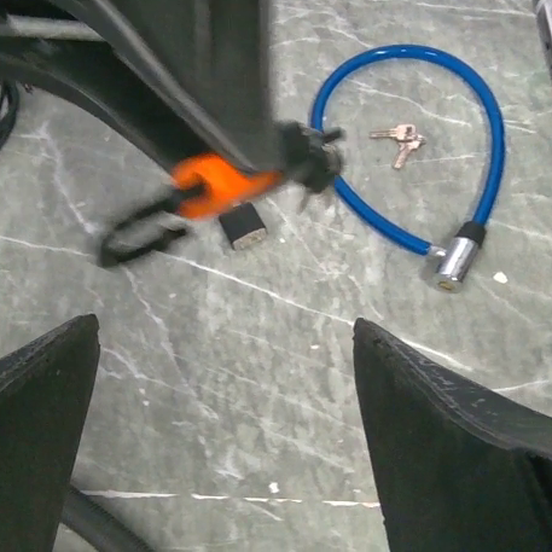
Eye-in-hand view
[INFO] distance camera to the key near column 402, row 132: 0.48 m.
[INFO] the key near column 402, row 132 side-to-side offset: 0.15 m to the right.
